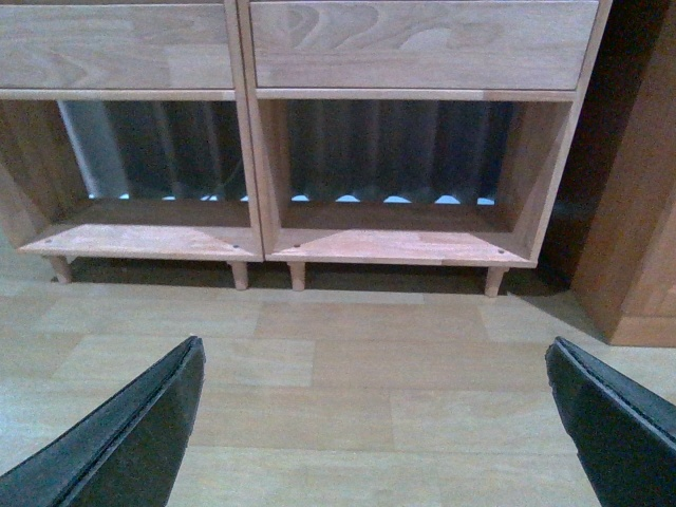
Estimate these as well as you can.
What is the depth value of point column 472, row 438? Approximately 68.2 cm.
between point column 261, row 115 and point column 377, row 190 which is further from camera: Point column 377, row 190.
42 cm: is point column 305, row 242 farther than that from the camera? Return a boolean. True
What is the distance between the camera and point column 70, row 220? Approximately 110.5 cm.
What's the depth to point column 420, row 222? Approximately 109.7 cm.
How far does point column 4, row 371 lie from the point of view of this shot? Approximately 80.2 cm.
